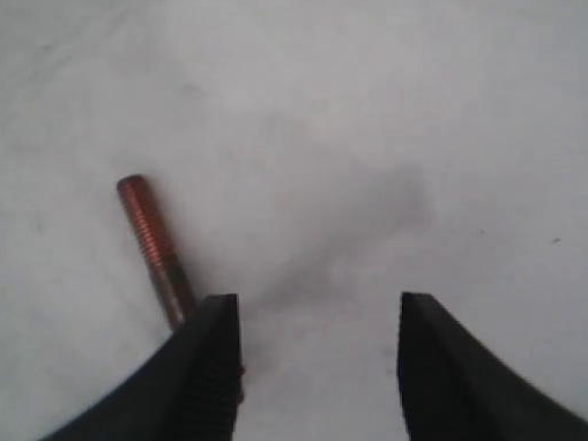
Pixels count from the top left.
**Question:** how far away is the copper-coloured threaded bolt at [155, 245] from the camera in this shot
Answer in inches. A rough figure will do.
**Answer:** 7 in

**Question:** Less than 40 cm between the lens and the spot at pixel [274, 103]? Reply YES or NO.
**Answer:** YES

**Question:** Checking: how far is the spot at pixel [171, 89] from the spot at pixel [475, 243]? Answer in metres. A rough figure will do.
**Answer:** 0.13 m

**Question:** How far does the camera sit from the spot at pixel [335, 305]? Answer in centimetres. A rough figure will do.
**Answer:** 20 cm

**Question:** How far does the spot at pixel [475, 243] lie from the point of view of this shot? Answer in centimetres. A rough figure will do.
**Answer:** 22 cm

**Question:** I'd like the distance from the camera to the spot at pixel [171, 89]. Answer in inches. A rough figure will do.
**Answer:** 8 in

